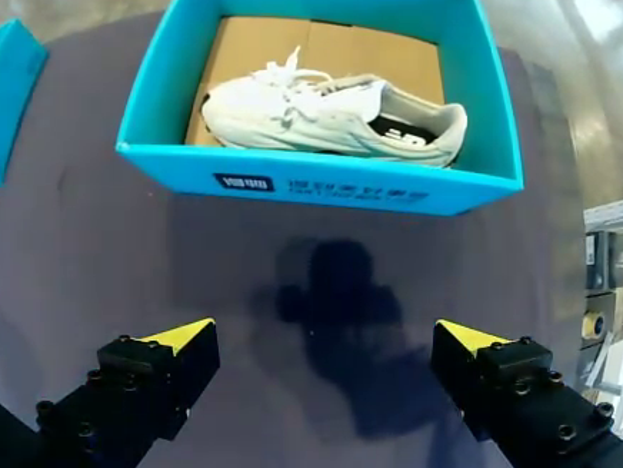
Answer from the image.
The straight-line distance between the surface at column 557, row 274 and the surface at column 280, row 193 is 18 inches.
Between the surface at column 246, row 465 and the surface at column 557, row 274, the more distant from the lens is the surface at column 557, row 274.
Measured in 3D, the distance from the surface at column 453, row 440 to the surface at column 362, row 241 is 13 inches.
